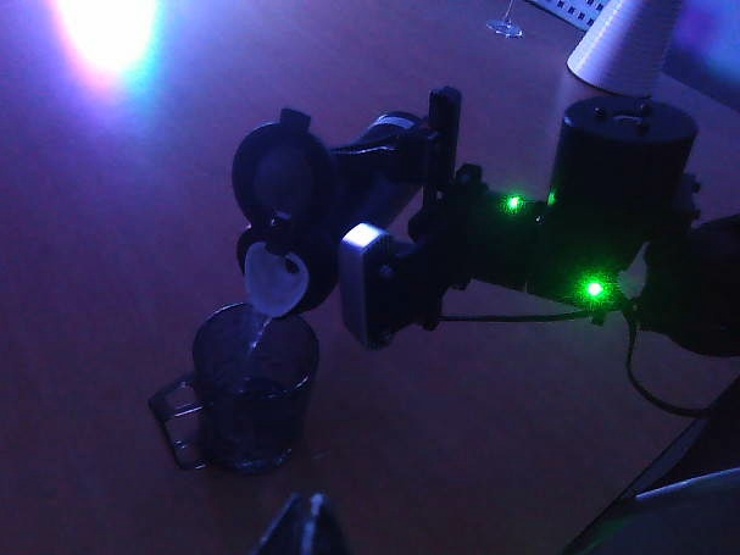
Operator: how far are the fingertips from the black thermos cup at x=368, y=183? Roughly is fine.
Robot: 11 inches
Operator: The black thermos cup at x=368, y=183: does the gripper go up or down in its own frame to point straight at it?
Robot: down
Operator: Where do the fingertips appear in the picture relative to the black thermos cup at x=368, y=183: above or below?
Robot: below
